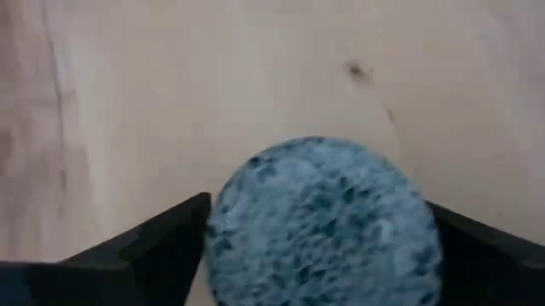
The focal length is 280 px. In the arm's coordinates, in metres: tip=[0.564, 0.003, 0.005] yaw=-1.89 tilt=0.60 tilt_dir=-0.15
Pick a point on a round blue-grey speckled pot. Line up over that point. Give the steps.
Round blue-grey speckled pot: pixel (324, 222)
Going straight down, the gripper lands at: (300, 201)
Error right in the picture ≈ 0.007 m
Error up in the picture ≈ -0.007 m
Picture right, in the arm's axes = (cos(yaw), sin(yaw)) = (cos(-1.89), sin(-1.89)) = (-0.314, -0.949)
Picture up, in the arm's axes = (-sin(yaw), cos(yaw)) = (0.949, -0.314)
Move = error right × picture right + error up × picture up = 0.007 × (-0.314, -0.949) + (-0.007) × (0.949, -0.314) = (-0.009, -0.004) m
Goal = tip + move = (0.564, 0.003) + (-0.009, -0.004) = (0.555, -0.001) m
Distance to move = √((-0.009)² + (-0.004)²) = 0.010 m
Lined up to begin with (within 0.02 m)? 0.010 < 0.02, so yes
